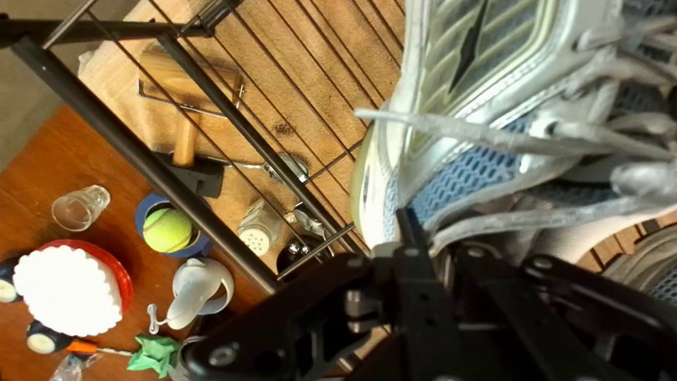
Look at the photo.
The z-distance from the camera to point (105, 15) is 1179 mm.
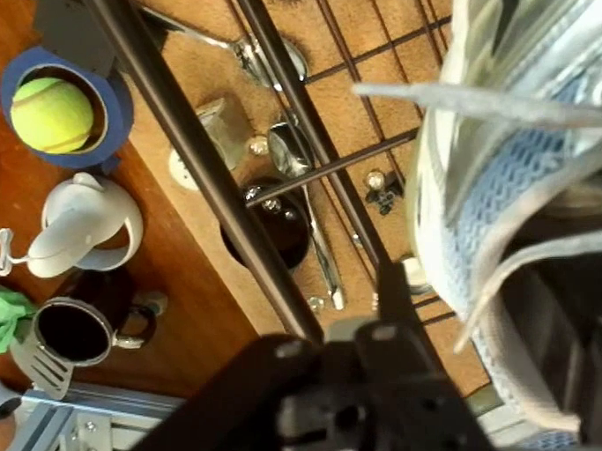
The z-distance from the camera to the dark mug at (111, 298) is 630 mm.
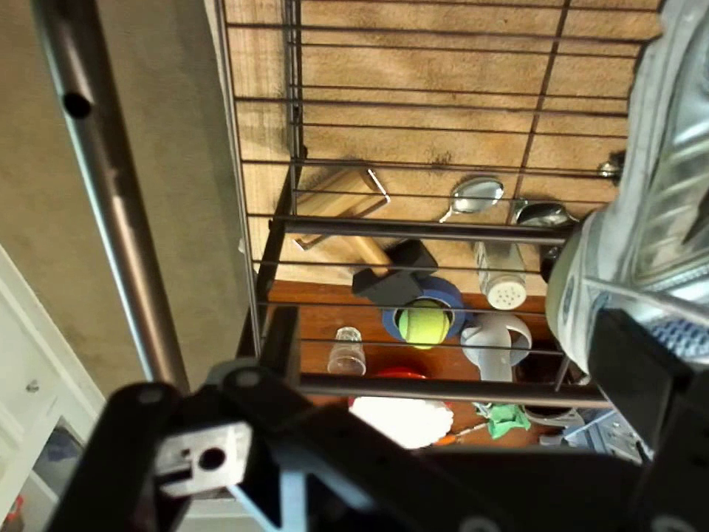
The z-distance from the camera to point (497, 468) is 91 mm.
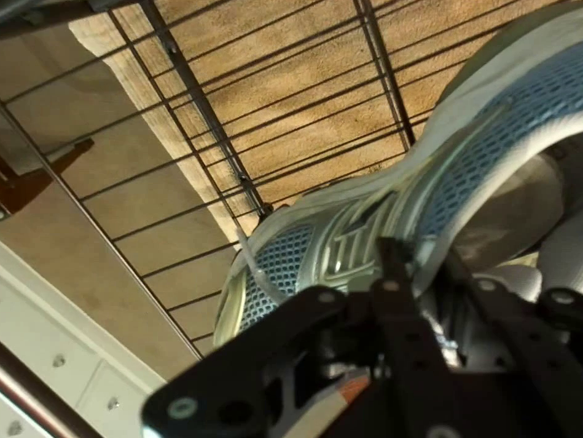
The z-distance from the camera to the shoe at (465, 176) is 143 mm.
